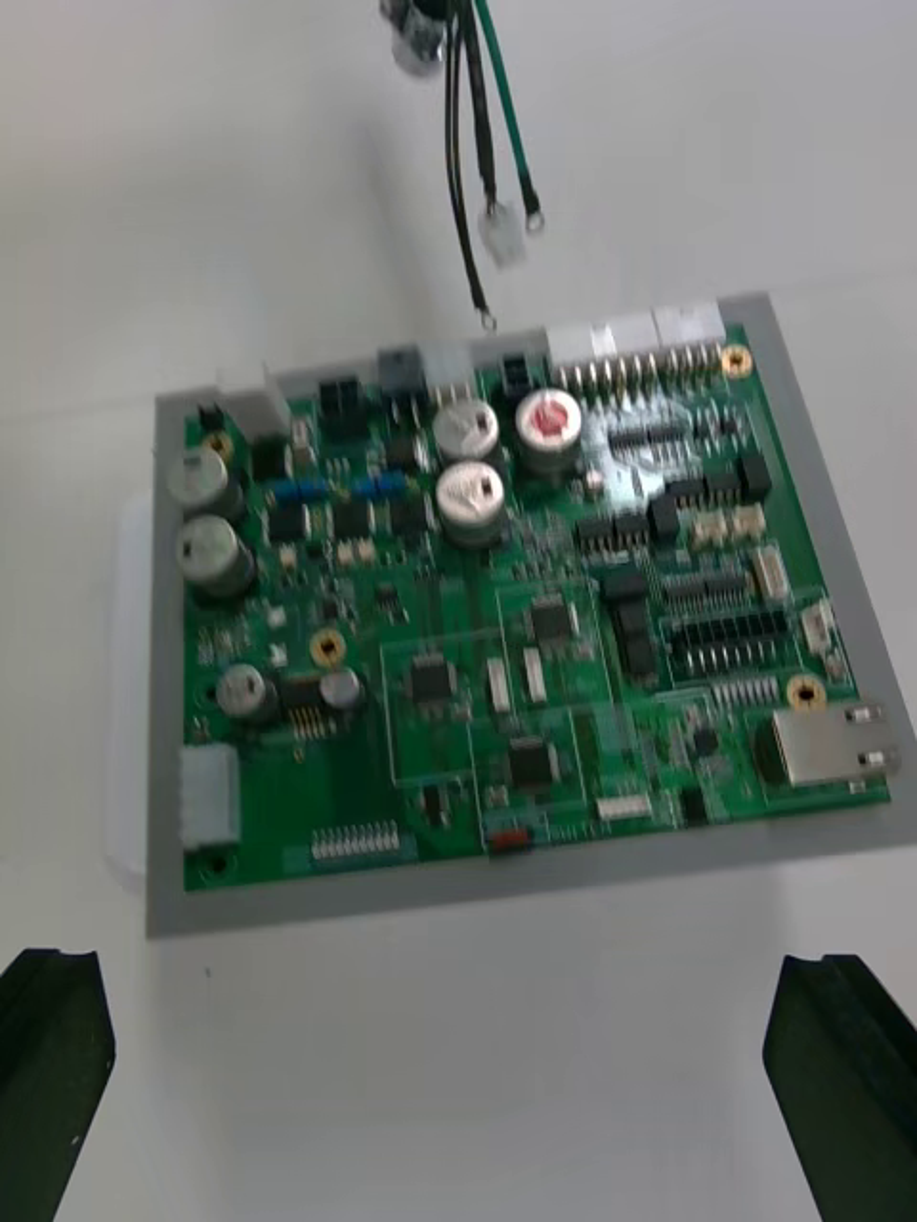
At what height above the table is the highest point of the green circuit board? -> 15.2 cm
